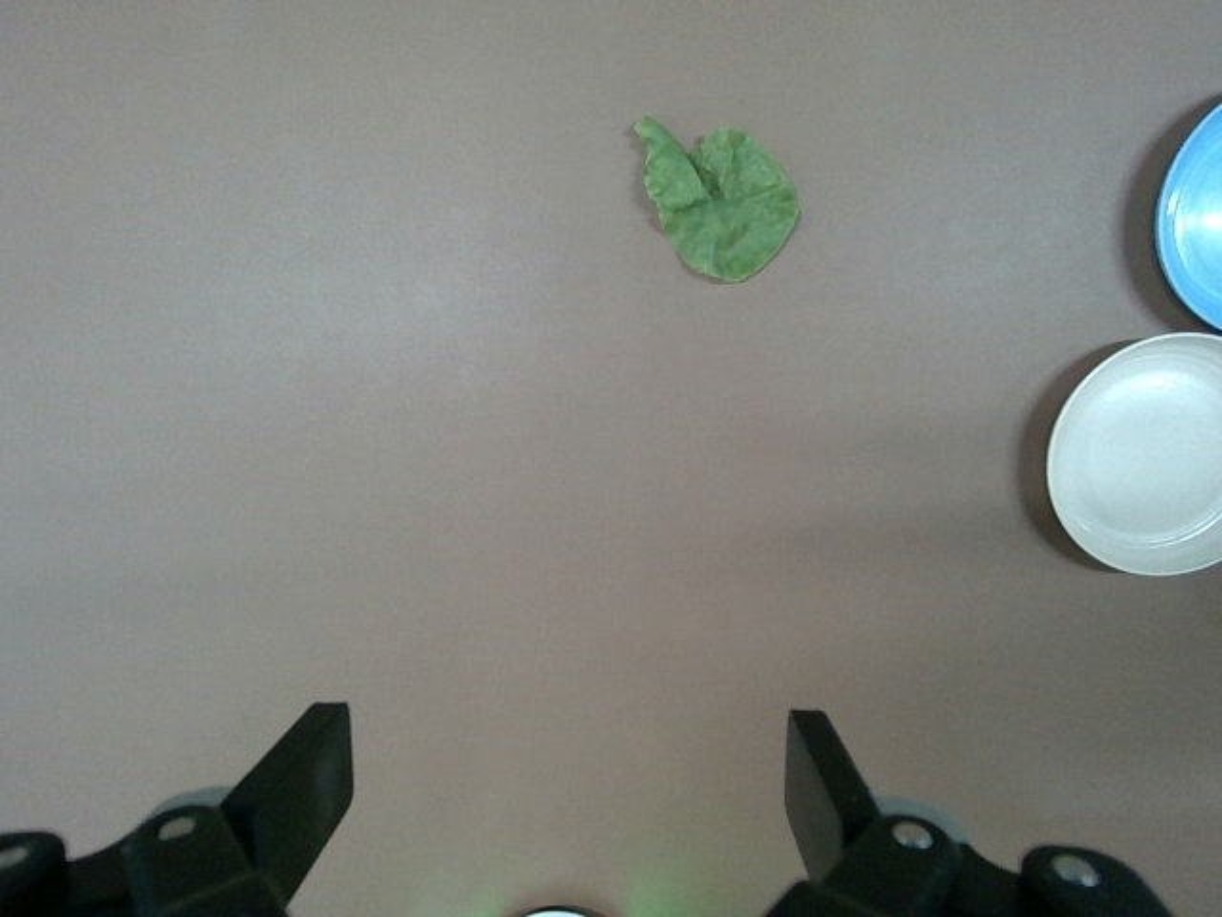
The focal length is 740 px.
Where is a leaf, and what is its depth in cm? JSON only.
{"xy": [722, 195], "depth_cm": 59.0}
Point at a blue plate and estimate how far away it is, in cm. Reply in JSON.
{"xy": [1190, 201], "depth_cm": 57.5}
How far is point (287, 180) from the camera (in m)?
0.604
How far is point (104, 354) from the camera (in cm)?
63.2
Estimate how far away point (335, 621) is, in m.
0.665
